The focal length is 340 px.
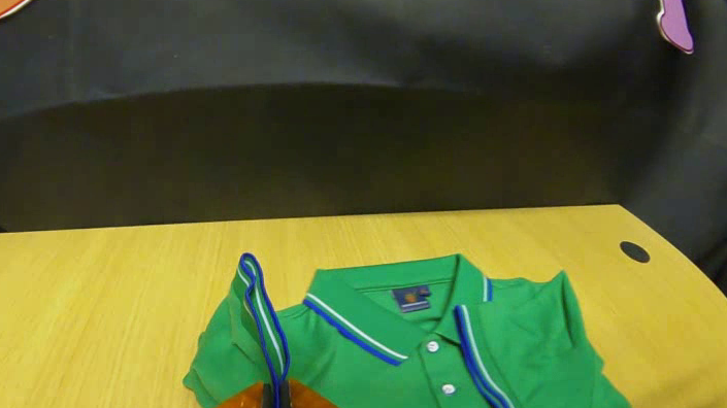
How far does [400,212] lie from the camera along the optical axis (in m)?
0.41

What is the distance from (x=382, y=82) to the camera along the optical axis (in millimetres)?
297

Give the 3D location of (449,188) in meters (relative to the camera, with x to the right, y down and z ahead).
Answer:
(0.102, -0.023, 0.382)

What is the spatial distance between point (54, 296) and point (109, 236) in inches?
4.33

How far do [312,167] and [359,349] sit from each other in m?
0.20

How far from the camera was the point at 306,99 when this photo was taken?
0.940 feet

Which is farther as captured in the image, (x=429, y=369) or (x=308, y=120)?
(x=308, y=120)

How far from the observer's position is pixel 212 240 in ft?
1.03

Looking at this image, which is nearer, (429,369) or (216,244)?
(429,369)

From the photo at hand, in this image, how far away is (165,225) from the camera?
0.32m

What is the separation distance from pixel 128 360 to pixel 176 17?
323 millimetres

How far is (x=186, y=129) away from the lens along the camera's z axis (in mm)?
261

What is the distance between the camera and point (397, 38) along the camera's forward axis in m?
0.28

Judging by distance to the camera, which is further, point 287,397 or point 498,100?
point 498,100

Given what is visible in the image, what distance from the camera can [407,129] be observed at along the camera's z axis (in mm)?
329

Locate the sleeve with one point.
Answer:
(260,313)

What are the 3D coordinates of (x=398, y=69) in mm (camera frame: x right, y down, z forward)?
(41, -145, 294)

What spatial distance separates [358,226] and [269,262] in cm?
11.7
